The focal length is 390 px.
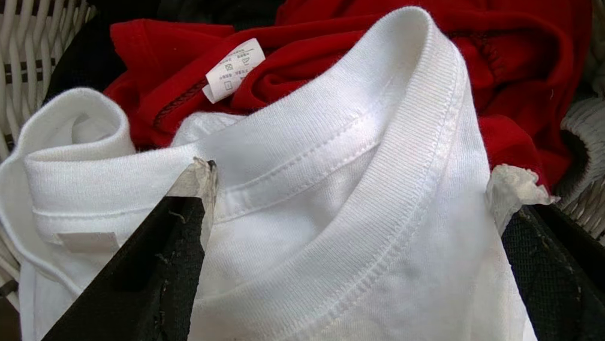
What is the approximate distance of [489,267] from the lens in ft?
0.384

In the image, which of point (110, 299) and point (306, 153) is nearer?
point (110, 299)

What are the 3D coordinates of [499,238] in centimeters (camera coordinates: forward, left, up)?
(11.8, -6.1, -2.1)

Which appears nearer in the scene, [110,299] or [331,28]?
[110,299]

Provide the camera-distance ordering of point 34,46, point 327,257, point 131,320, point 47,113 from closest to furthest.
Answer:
point 131,320, point 327,257, point 47,113, point 34,46

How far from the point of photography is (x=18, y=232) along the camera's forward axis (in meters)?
0.133

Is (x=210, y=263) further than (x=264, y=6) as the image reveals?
No

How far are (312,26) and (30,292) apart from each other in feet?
0.540

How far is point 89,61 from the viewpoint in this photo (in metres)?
0.231

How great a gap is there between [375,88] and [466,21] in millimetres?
67

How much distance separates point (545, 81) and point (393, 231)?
0.114m

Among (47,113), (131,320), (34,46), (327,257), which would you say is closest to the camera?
(131,320)

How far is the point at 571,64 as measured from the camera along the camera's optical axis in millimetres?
162

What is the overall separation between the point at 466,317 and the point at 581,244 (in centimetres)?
4.4

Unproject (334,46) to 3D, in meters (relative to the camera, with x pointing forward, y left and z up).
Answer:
(0.151, -0.012, 0.047)

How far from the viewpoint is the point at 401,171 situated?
0.369 ft

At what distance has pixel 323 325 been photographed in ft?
0.360

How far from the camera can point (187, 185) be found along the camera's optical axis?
0.109 metres

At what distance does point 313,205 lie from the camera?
0.118m

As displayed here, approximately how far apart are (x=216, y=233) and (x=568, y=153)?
0.183 meters

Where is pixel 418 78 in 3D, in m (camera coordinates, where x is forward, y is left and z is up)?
(0.116, -0.035, 0.027)

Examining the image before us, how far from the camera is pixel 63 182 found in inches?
4.59
